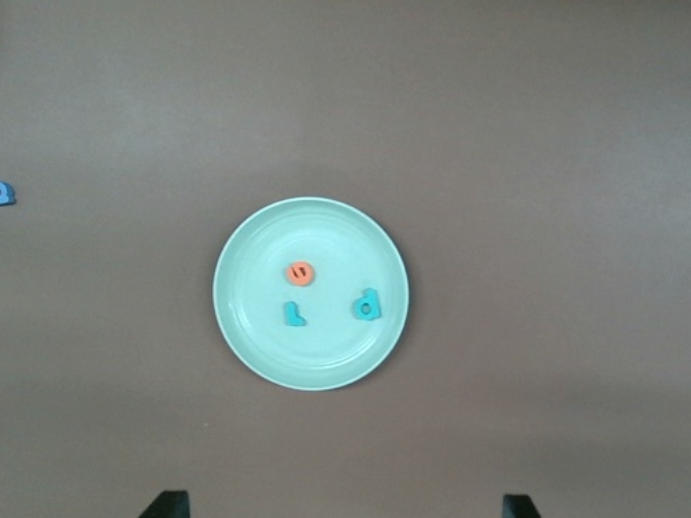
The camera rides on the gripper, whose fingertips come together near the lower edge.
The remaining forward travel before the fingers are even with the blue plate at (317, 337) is 0.41 meters.
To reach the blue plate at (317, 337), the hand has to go left.
